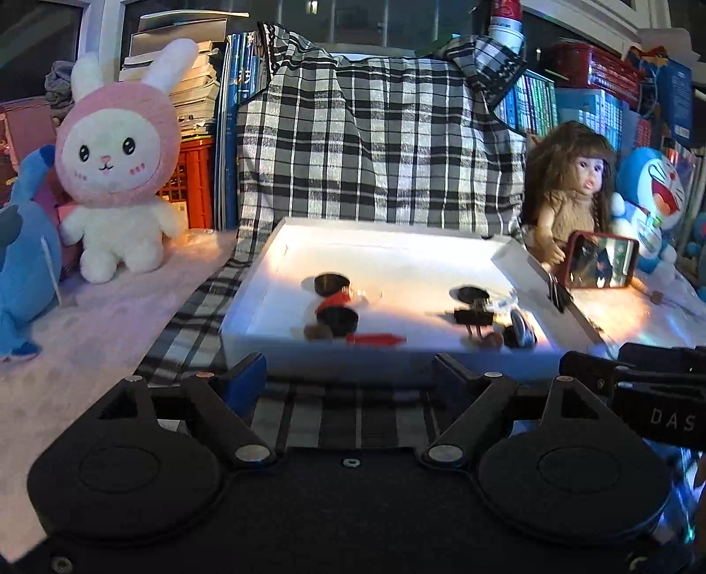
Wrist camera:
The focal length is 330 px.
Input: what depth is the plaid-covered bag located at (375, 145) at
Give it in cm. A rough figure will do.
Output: 41 cm
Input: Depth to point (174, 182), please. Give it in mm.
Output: 411 mm
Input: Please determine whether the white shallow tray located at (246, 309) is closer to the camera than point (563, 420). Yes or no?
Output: No
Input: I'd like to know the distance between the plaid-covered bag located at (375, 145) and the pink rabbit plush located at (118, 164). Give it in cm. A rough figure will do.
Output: 31 cm
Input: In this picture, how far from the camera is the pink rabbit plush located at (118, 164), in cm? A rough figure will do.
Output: 27 cm
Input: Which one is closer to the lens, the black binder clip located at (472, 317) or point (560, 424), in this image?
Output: Point (560, 424)
